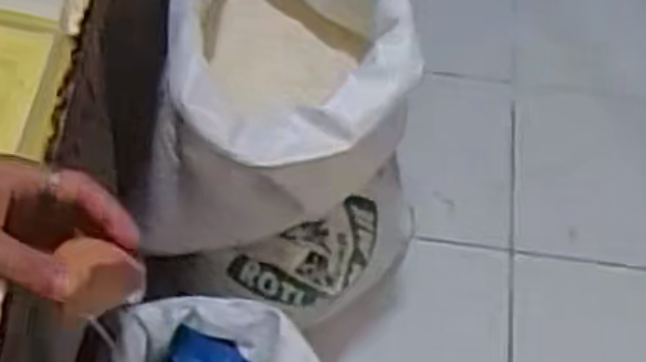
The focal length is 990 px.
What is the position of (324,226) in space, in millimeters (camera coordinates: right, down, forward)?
(1, 56, 1219)

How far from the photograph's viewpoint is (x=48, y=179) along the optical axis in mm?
479

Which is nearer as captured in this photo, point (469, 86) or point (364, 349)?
point (364, 349)

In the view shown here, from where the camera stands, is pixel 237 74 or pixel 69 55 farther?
pixel 237 74

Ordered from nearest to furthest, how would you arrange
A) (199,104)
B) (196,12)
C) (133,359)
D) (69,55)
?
(69,55)
(199,104)
(196,12)
(133,359)

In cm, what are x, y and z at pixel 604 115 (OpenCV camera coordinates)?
(45.9, -10.9, 167.3)

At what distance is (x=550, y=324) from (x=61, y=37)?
0.986 m

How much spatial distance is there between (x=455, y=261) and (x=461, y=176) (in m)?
0.145

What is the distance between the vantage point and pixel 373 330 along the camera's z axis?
1459mm

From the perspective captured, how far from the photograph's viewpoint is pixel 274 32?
1213 millimetres

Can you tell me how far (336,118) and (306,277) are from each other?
317mm

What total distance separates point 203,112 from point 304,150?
103 millimetres

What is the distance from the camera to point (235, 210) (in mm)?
1121

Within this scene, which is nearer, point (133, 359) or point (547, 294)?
point (133, 359)

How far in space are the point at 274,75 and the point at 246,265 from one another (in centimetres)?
23.7

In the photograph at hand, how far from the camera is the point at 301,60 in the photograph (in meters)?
1.198

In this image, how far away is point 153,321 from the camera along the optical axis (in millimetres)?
1161

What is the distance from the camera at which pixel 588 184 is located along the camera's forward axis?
1.599 meters

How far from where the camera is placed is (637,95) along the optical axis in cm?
169.2

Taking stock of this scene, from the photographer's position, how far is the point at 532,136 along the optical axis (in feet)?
5.396

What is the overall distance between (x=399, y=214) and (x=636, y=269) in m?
0.371

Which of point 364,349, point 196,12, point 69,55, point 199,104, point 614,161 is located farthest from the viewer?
point 614,161

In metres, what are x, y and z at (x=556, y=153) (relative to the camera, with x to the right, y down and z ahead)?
(0.374, -0.045, 1.633)
